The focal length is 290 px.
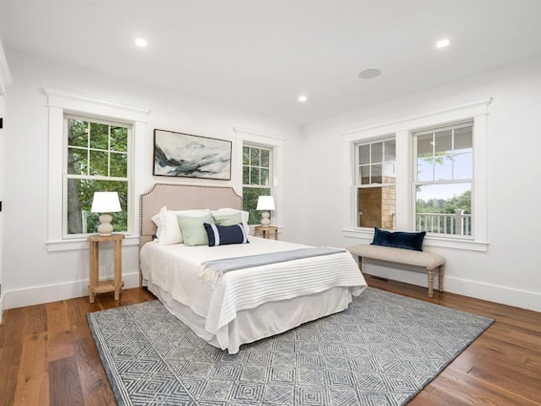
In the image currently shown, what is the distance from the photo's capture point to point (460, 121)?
379 centimetres

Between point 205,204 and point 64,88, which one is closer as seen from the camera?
point 64,88

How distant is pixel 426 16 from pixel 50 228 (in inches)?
166

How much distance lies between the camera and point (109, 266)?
3.53 meters

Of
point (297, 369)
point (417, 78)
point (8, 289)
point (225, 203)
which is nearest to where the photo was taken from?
point (297, 369)

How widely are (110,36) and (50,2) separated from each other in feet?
1.70

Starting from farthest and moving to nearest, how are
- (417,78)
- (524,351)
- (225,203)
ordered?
(225,203) → (417,78) → (524,351)

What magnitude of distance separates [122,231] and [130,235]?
0.44ft

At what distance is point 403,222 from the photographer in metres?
4.30

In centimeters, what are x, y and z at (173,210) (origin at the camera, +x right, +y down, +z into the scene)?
(-134, 11, 396)

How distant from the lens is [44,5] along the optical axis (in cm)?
228

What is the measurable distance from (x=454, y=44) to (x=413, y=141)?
1.57 metres

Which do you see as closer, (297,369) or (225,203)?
(297,369)

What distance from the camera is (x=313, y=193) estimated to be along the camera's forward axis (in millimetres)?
5461

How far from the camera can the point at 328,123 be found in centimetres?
524

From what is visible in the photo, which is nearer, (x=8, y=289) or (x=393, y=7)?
(x=393, y=7)

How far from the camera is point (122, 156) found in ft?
12.4

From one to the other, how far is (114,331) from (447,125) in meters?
4.48

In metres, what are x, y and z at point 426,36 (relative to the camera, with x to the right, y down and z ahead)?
(1.45, -1.54, 2.77)

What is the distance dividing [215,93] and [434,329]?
3.77 m

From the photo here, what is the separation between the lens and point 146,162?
382cm

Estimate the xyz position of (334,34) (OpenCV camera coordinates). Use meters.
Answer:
(0.59, -1.56, 2.74)

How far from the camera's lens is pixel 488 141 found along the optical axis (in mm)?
3525
